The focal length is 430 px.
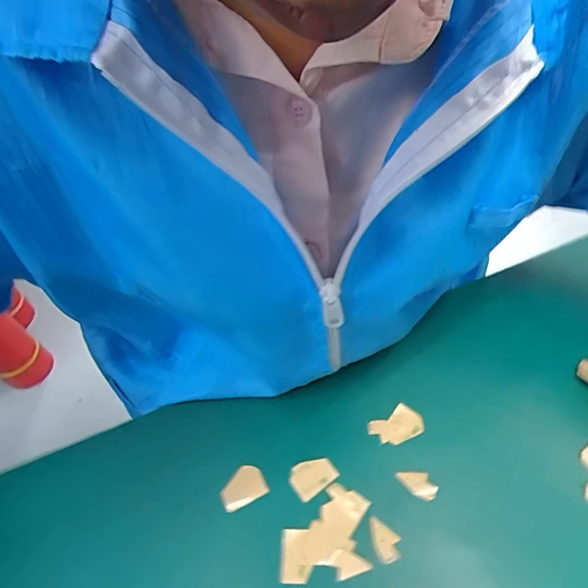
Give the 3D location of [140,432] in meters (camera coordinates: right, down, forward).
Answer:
(-0.122, 0.109, 0.340)

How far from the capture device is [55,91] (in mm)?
185

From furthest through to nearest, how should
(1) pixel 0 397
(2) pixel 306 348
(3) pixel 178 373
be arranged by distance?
(1) pixel 0 397 > (3) pixel 178 373 > (2) pixel 306 348

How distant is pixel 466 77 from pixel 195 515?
13.29 inches

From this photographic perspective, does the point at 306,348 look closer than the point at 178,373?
Yes

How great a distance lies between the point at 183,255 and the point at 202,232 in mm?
22

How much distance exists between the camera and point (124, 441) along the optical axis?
13.21 inches

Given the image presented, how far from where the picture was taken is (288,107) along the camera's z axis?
8.04 inches

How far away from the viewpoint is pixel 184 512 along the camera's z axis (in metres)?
0.333

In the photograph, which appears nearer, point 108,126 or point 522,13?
point 522,13

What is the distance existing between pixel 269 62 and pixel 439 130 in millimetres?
77

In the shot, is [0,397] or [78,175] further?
[0,397]

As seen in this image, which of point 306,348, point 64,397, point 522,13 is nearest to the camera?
point 522,13

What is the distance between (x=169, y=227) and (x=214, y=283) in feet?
0.142

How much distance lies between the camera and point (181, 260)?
0.245 metres

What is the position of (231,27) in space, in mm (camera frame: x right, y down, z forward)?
(-26, -111, 178)

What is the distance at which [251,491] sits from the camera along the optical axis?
0.297 meters

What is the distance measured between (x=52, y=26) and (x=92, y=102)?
0.115 ft

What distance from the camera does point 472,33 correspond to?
0.162m

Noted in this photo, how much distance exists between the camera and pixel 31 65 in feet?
0.579

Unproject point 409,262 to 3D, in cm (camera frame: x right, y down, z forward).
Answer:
(6.3, -1.7, 23.3)

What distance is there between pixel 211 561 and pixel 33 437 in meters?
1.065

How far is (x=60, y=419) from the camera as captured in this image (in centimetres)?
119.5
